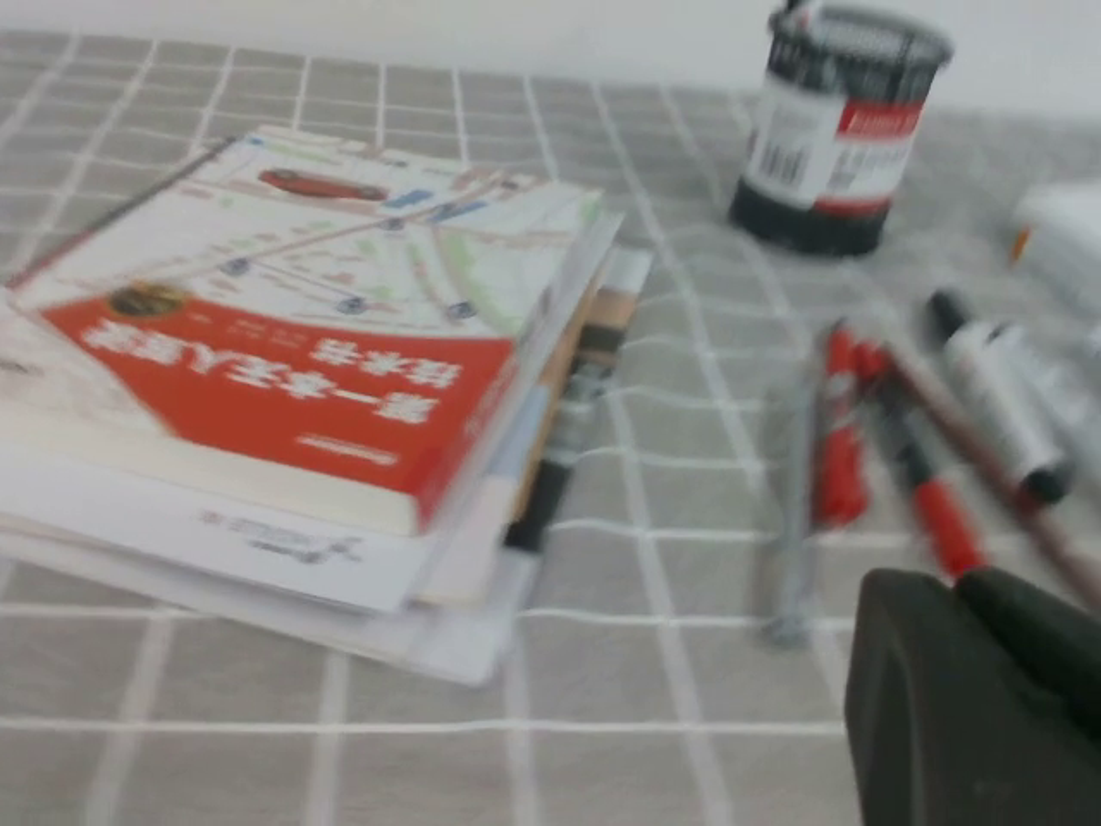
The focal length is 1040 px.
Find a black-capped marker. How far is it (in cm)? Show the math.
Position in the image: (1019, 431)
Edges: (971, 410), (1019, 384)
Span in the image = √((1019 - 971)² + (410 - 384)²) = 55 px
Physical span ≈ 2.1 cm
Distance from the camera = focal length · physical span / span in the image = 1040 · 2.1 / 55 = 39.7 cm
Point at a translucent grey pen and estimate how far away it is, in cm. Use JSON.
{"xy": [788, 627], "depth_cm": 31.8}
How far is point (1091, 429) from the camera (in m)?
0.408
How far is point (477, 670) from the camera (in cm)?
28.8
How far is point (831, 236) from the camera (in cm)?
52.7
